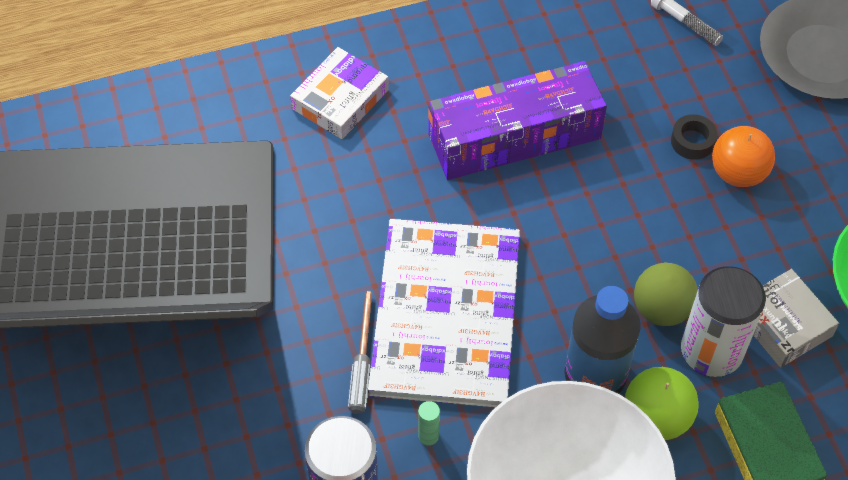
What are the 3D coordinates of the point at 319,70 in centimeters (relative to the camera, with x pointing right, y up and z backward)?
(-12.1, 19.7, -170.9)

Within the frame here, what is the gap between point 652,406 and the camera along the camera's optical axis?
56.91 inches

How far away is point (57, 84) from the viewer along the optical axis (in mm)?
2686

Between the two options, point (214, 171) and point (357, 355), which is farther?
point (214, 171)

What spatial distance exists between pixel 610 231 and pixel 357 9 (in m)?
1.277

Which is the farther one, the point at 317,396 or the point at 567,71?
the point at 567,71

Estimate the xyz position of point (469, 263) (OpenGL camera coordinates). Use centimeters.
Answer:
(4.9, -2.5, -158.6)

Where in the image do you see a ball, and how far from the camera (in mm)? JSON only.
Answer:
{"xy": [665, 294], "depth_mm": 1512}

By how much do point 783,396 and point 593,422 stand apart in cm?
19.6

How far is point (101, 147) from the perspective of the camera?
1.669 metres

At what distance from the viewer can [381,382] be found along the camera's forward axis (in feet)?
4.955

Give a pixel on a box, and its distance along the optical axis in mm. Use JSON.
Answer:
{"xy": [792, 319], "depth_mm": 1533}

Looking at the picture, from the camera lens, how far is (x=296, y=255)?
5.276 feet

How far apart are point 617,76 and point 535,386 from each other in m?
0.463

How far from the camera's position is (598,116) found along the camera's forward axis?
5.413 feet

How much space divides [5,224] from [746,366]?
32.03 inches

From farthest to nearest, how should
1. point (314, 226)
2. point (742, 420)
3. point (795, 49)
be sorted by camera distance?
point (795, 49) > point (314, 226) > point (742, 420)

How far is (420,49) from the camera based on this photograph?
176.1cm

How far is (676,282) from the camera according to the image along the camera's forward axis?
4.971ft
